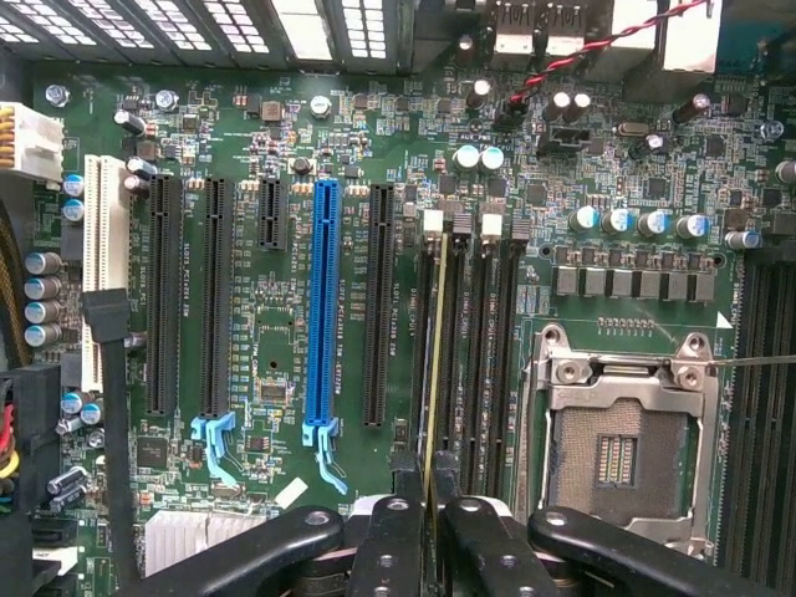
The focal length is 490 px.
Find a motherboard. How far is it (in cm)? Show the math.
Position in the image: (371, 268)
Edges: (35, 330), (737, 326)
Size in the image = √((737 - 35)² + (330 - 326)²) = 702 px
Physical size ≈ 26.8 cm
Distance = focal length × physical size / size in the image = 490 × 26.8 / 702 = 18.7 cm
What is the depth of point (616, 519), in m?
0.19
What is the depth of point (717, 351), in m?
0.19
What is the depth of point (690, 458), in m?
0.19
